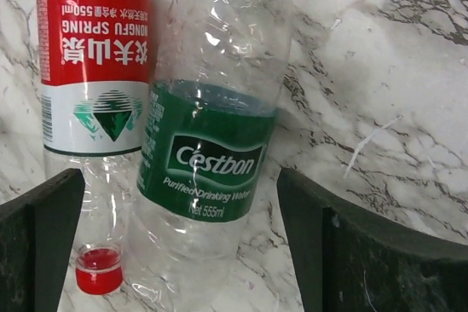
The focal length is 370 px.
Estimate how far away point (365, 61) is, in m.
0.186
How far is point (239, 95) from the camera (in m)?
0.166
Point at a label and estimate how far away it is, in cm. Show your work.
Pixel: (93, 11)
Edge pixels: (40, 68), (148, 68)
Size in pixels = 148 - 40 = 108 px
Real size ~ 5.8 cm
Depth = focal length * real size / size in pixels = 370 * 5.8 / 108 = 19.9 cm
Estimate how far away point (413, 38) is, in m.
0.175
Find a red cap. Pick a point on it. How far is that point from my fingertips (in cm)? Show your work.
Where the fingertips would meet: at (178, 174), depth ~ 14.9 cm
Red cap: at (98, 270), depth ~ 23.6 cm
Forward = object depth - fingertip depth = 23.6 - 14.9 = 8.7 cm
Right of the fingertips ~ -5.5 cm
Down from the fingertips ~ 7.3 cm
Distance = sqrt(forward**2 + right**2 + down**2) = sqrt(8.7**2 + (-5.5)**2 + 7.3**2) = 12.6 cm
